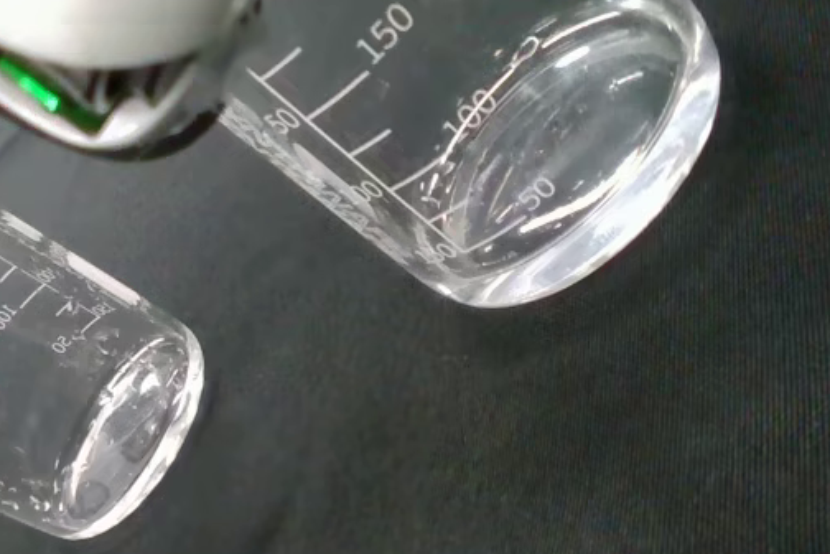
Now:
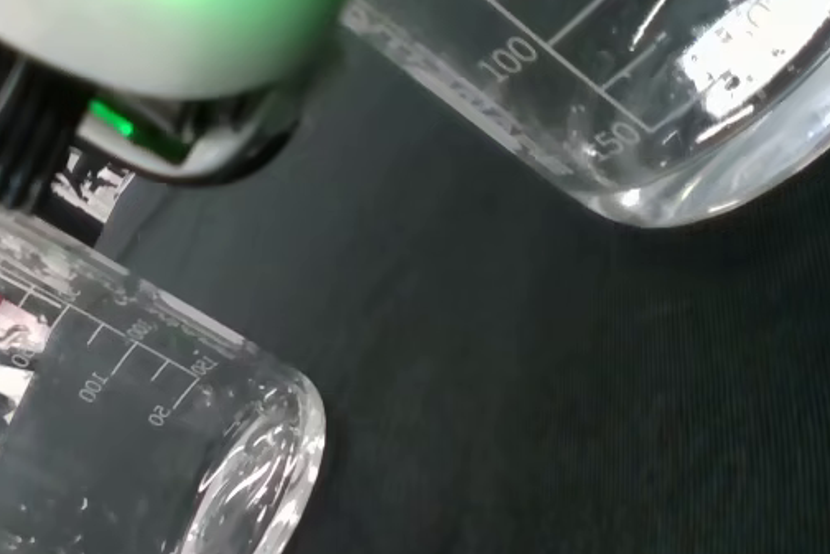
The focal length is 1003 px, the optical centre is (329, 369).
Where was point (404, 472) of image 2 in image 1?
[259, 436]
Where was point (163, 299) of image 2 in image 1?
[71, 260]
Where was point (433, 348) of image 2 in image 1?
[296, 334]
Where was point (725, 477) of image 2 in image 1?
[462, 503]
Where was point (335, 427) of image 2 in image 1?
[211, 381]
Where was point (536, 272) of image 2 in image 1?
[379, 295]
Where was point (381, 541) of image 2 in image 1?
[235, 490]
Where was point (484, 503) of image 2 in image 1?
[312, 479]
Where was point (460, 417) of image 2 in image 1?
[306, 403]
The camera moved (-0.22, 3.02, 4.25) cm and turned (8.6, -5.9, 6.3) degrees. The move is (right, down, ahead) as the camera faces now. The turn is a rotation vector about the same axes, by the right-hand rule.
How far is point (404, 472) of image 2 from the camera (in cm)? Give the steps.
Same point in image 1: (259, 436)
Lens distortion: small
Without the rotation = (259, 436) rotated by (-8.6, 5.9, -6.3) degrees = (378, 591)
Disparity in y = 591 − 472 = 119 px
Pixels from centre = 591 − 369 = 222 px
Depth = (focal length × move down − pixels from centre × move ahead) / disparity = (1003 × 3.02 − 222 × 4.25) / 119 = (3029.06 − 943.5) / 119 = 2085.56 / 119 = 17.5 cm
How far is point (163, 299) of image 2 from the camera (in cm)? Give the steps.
Same point in image 1: (71, 260)
Lens distortion: small
Without the rotation = (71, 260) rotated by (-8.6, 5.9, -6.3) degrees = (177, 434)
Disparity in y = 434 − 299 = 135 px
Pixels from centre = 434 − 369 = 65 px
Depth = (focal length × move down − pixels from centre × move ahead) / disparity = (1003 × 3.02 − 65 × 4.25) / 135 = (3029.06 − 276.25) / 135 = 2752.81 / 135 = 20.4 cm
